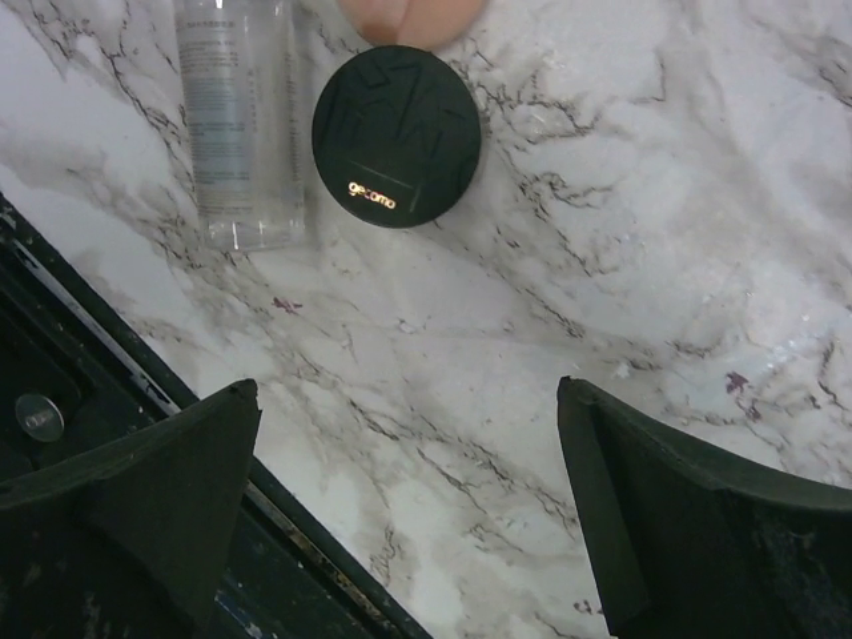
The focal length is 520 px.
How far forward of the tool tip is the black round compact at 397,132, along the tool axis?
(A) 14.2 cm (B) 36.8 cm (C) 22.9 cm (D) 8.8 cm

(D)

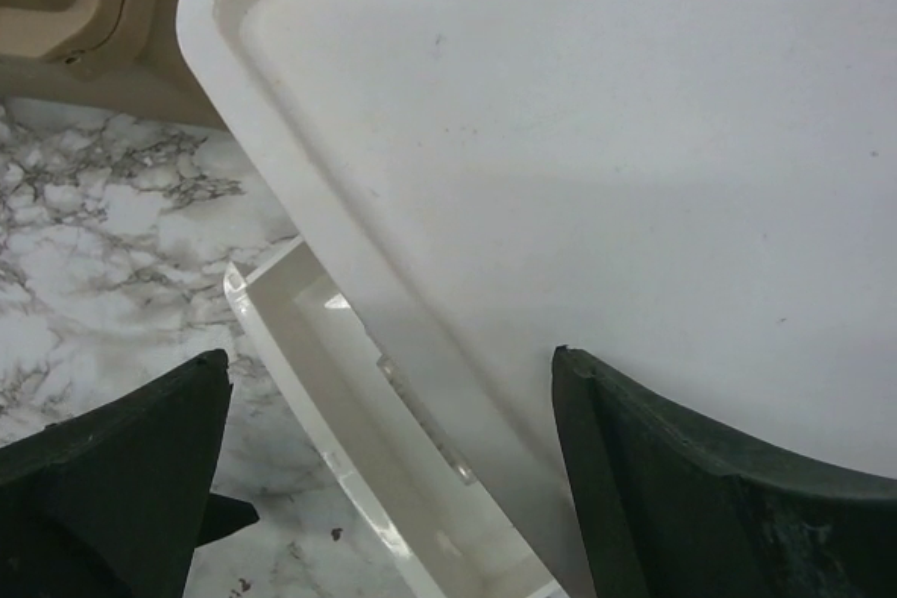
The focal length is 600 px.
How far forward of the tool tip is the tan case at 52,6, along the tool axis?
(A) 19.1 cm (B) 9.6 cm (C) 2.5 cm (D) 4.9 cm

(A)

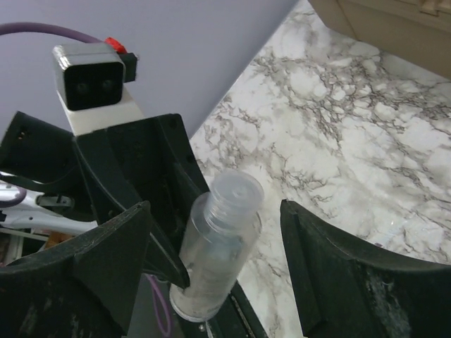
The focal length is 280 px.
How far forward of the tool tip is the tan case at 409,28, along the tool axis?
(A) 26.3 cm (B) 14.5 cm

(A)

